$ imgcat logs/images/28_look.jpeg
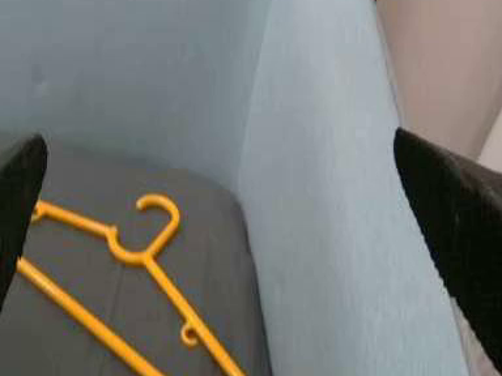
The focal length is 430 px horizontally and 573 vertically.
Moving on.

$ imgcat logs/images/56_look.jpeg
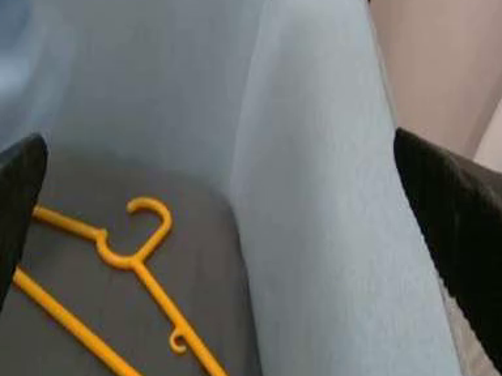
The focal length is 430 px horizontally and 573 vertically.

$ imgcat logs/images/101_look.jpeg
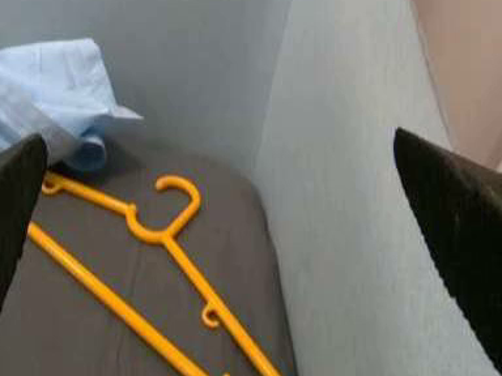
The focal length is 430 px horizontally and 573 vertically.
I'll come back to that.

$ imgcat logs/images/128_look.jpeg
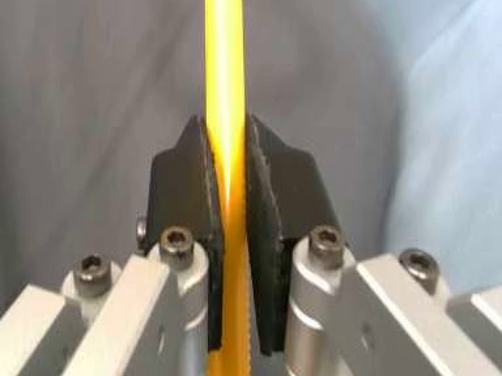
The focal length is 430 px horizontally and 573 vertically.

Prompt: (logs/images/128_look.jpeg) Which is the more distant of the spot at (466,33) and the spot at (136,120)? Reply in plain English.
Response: Looks like the spot at (466,33).

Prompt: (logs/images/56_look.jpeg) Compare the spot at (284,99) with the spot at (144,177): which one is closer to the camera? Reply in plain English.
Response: The spot at (284,99) is nearer.

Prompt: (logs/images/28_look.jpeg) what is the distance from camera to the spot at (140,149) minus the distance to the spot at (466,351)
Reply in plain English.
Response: It's 387 millimetres deeper.

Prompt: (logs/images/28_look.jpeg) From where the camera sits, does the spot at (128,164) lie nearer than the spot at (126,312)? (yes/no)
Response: no

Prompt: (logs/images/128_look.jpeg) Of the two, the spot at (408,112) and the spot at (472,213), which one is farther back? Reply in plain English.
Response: My answer is the spot at (408,112).

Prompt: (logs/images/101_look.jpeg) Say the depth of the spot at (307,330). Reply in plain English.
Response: The spot at (307,330) sits about 440 millimetres away.

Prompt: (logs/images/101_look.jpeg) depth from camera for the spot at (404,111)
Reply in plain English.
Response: About 395 millimetres.

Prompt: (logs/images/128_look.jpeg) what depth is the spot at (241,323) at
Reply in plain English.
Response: Somewhere near 119 millimetres.

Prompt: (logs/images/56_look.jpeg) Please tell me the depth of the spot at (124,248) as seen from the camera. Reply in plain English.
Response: Maybe 494 millimetres.

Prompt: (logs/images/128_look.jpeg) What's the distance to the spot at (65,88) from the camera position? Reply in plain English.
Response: Roughly 196 millimetres.

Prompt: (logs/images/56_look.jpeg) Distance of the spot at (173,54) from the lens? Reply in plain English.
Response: Somewhere near 633 millimetres.

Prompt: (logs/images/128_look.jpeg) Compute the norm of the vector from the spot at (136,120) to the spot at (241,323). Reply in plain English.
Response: approx 119 millimetres

